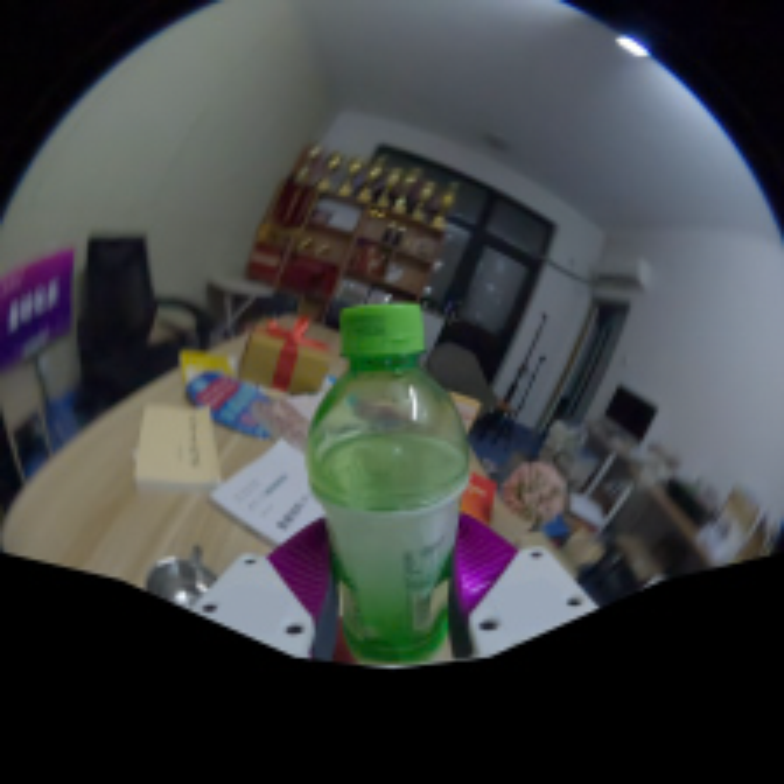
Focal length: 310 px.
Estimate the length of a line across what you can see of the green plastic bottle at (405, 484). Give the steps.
Real size ~ 4.7 cm
Endpoints: (309, 484), (463, 484)
Size in pixels = 463 - 309 = 154 px
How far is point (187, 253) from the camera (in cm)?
159.5
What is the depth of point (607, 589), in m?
1.228
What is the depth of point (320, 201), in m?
2.593
